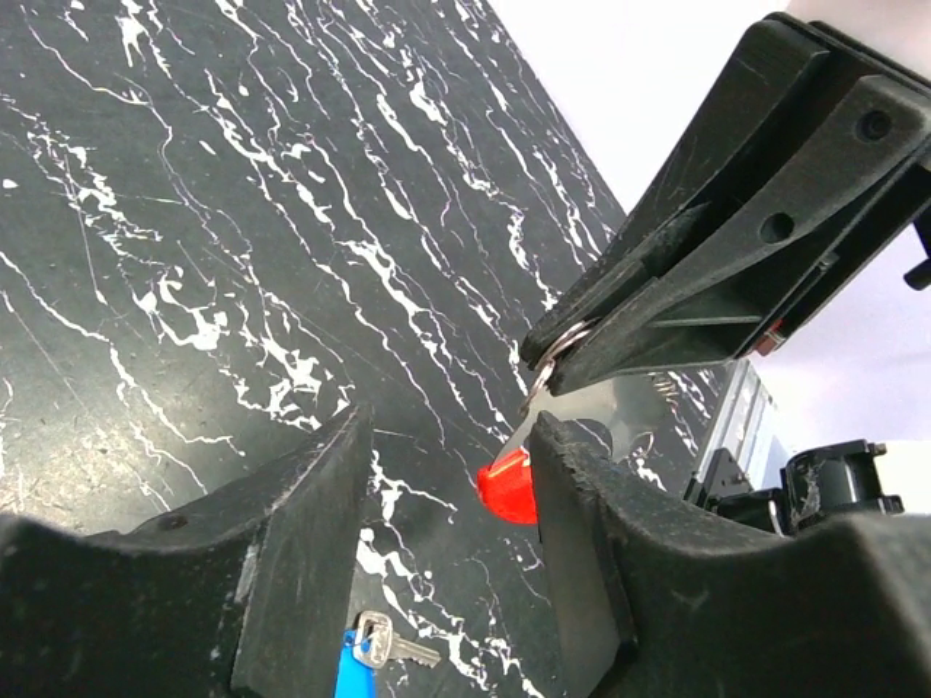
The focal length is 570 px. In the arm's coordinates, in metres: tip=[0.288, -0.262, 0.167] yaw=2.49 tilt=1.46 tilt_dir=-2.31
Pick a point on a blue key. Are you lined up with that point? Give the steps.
Blue key: at (357, 676)
Where the gripper would land if lowered straight down: (223, 535)
Gap right in the picture ≈ 0.072 m
Gap up in the picture ≈ -0.052 m
Picture right, in the arm's axes = (cos(yaw), sin(yaw)) = (cos(2.49), sin(2.49)) = (-0.795, 0.606)
Picture up, in the arm's axes = (-sin(yaw), cos(yaw)) = (-0.606, -0.795)
Move = gap right × picture right + gap up × picture up = 0.072 × (-0.795, 0.606) + (-0.052) × (-0.606, -0.795) = (-0.026, 0.085) m
Goal = tip + move = (0.288, -0.262) + (-0.026, 0.085) = (0.262, -0.177) m
Length of the move = √((-0.026)² + 0.085²) = 0.089 m
Lined up (within 0.02 m)? 0.089 ≥ 0.02, so no
